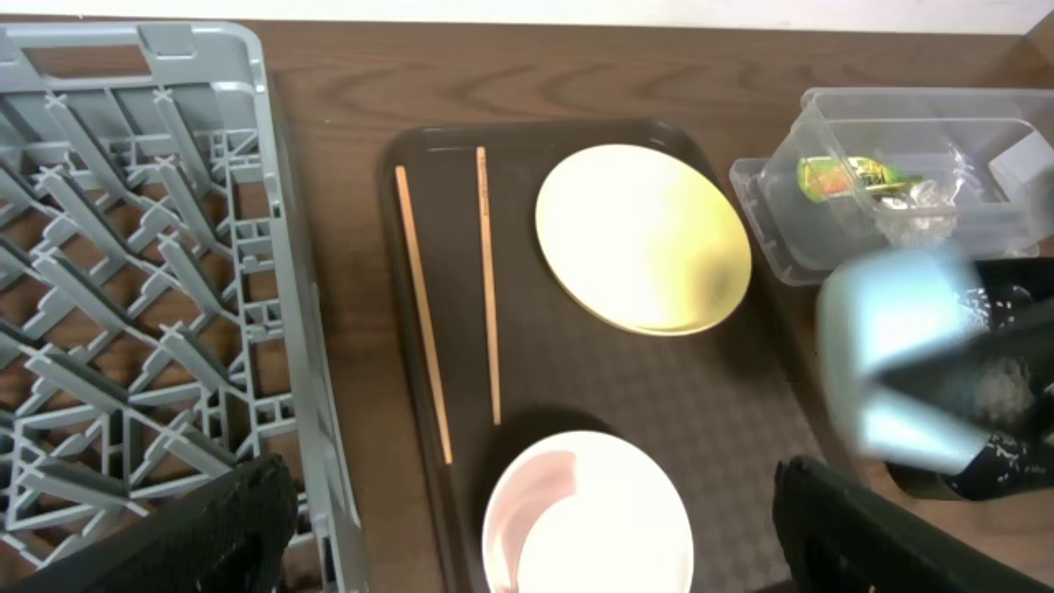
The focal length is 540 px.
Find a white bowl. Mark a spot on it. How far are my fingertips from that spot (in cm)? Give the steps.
Where the fingertips would meet: at (525, 486), depth ~ 9.5 cm
White bowl: at (587, 529), depth ~ 32.7 cm
Ahead = object depth - fingertip depth = 32.7 - 9.5 = 23.2 cm
Right of the fingertips ~ 3.5 cm
Down from the fingertips ~ 10.9 cm
Straight-line distance = sqrt(ahead**2 + right**2 + down**2) = sqrt(23.2**2 + 3.5**2 + 10.9**2) = 25.9 cm
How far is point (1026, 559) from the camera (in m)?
0.384
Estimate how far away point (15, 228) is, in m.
0.355
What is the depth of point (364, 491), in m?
0.322
